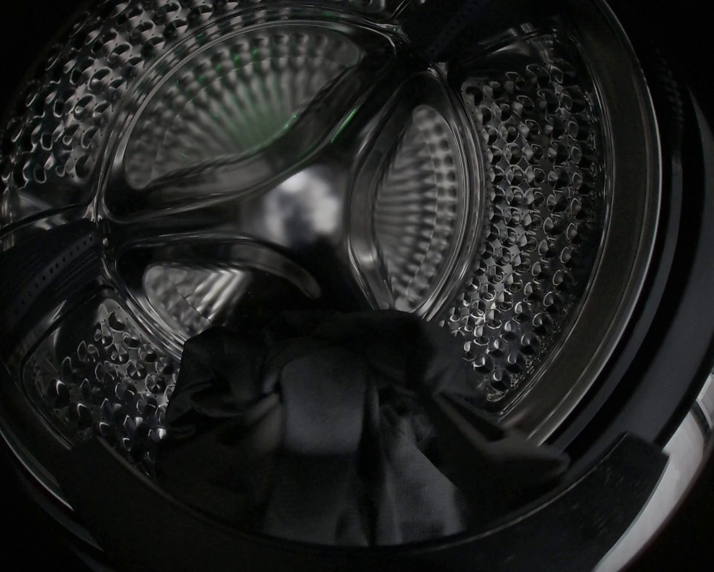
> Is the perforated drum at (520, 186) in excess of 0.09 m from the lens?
yes
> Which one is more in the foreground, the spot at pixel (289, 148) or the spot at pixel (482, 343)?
the spot at pixel (289, 148)
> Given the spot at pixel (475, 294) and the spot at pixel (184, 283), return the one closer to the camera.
the spot at pixel (184, 283)
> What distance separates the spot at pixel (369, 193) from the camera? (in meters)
approximately 0.172 m
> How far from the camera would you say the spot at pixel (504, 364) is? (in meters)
approximately 0.177 m
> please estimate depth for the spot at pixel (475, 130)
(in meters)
approximately 0.177 m
